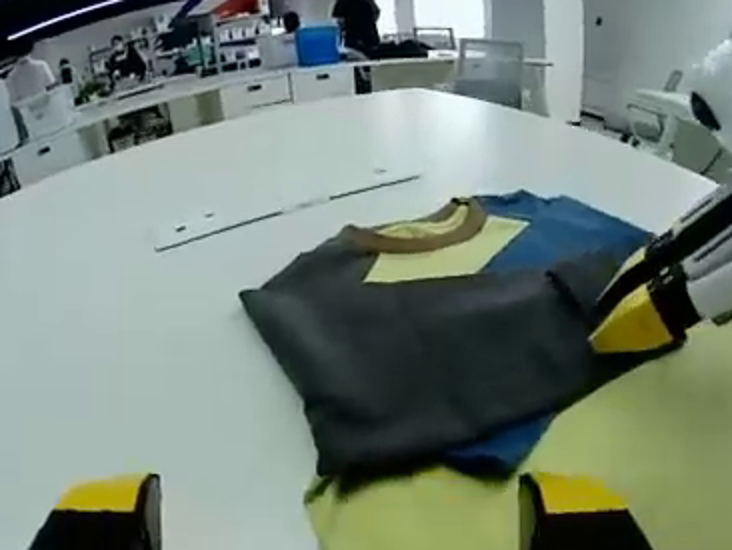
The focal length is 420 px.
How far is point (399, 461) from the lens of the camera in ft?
0.551

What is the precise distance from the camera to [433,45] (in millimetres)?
4143

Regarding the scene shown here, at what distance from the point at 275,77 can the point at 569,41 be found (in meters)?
3.445

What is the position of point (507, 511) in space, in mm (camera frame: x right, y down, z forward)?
(59, 94, 145)

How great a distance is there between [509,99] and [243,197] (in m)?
2.505

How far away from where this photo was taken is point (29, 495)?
0.468 ft

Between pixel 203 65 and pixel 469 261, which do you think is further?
pixel 203 65

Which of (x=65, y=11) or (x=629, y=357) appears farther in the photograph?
(x=65, y=11)

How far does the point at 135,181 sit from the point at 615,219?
2.072 feet

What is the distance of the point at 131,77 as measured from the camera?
449.8 cm

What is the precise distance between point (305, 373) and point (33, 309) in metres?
0.278

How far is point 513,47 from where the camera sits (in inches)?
95.68

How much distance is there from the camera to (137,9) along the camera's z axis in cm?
486.2

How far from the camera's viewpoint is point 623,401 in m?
0.185

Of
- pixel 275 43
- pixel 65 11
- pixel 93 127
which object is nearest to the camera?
pixel 93 127

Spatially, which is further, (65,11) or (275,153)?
(65,11)

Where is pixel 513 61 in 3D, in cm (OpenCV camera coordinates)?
(99.4, -142.7, 243.9)

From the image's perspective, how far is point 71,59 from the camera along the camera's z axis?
4.597 meters

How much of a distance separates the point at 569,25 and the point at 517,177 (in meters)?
4.539

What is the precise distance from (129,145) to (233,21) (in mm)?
2483

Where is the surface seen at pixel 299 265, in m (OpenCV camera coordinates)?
(-0.048, -0.007, 0.304)

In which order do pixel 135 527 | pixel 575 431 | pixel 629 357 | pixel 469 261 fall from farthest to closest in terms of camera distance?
1. pixel 469 261
2. pixel 629 357
3. pixel 575 431
4. pixel 135 527

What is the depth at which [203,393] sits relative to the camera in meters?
0.210
